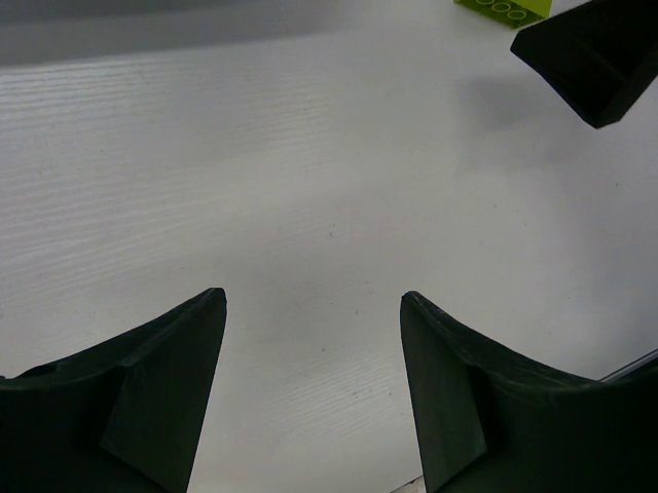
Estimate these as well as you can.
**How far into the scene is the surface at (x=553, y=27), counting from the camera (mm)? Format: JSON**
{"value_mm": 210}

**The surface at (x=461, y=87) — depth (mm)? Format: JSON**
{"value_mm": 312}

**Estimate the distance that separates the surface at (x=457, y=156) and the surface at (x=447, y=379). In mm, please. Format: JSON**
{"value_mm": 269}

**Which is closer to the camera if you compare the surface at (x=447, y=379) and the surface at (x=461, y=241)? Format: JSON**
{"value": "surface at (x=447, y=379)"}

